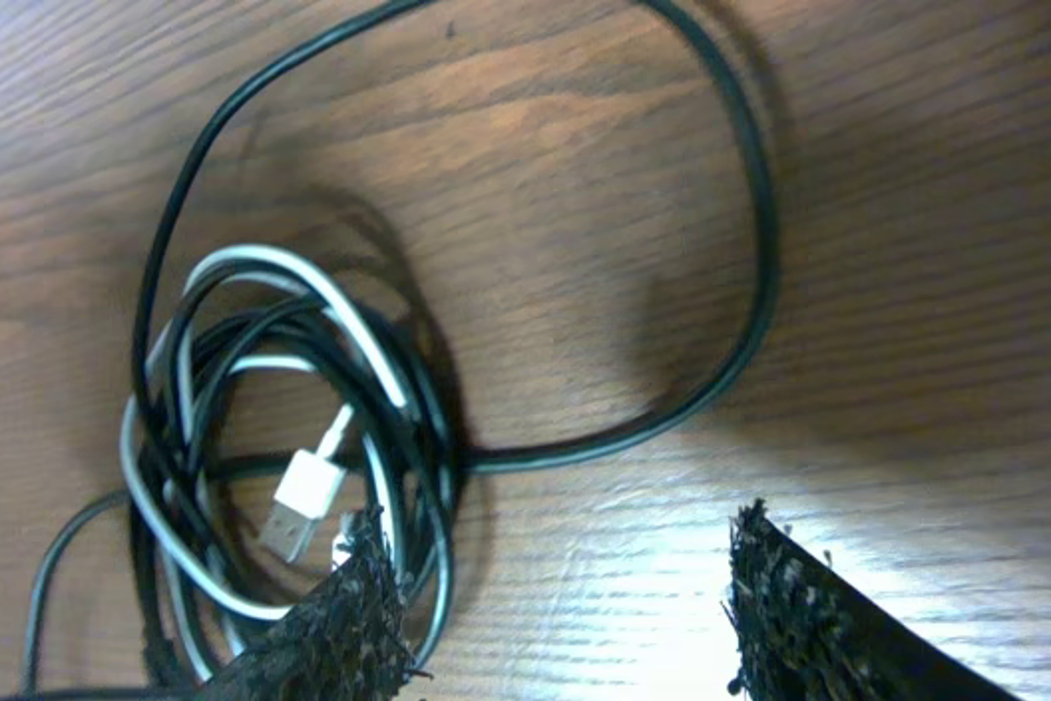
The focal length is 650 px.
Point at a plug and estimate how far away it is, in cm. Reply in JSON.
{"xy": [307, 488], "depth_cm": 16.7}
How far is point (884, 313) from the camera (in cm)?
13.1
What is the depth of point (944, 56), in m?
0.127
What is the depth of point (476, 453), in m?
0.172
